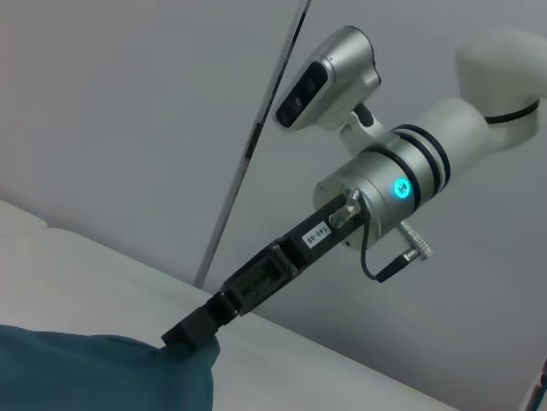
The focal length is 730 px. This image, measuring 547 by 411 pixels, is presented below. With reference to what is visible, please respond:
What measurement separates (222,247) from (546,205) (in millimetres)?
351

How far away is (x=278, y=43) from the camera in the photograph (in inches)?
32.51

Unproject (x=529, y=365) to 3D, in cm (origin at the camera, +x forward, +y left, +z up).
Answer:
(80.2, -26.9, -16.9)

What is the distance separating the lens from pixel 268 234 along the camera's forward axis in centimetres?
84.2

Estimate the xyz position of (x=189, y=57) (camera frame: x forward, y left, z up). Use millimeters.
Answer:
(843, 97, 172)

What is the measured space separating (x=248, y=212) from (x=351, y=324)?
0.170m

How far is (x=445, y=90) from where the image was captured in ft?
2.629

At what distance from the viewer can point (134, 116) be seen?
0.859m

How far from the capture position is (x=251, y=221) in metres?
0.844

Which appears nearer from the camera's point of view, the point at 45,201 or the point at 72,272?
the point at 72,272

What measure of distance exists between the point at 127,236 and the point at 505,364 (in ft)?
1.460

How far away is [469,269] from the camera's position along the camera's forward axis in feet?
2.642

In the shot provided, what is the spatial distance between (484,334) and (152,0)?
1.723 ft

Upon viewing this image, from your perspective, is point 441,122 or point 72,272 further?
point 72,272

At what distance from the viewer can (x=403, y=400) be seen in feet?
2.407

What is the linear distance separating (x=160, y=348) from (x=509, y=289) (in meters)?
0.405

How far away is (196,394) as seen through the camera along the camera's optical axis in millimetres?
519

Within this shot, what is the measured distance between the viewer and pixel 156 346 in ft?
2.046

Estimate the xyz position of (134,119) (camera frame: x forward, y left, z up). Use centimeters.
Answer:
(85.9, 16.4, 10.1)

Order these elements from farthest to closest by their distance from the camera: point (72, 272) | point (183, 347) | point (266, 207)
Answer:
point (266, 207)
point (72, 272)
point (183, 347)

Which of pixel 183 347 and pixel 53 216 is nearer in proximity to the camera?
pixel 183 347

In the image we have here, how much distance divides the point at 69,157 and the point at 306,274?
1.043 feet

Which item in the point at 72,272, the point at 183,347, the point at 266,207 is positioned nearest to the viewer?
the point at 183,347
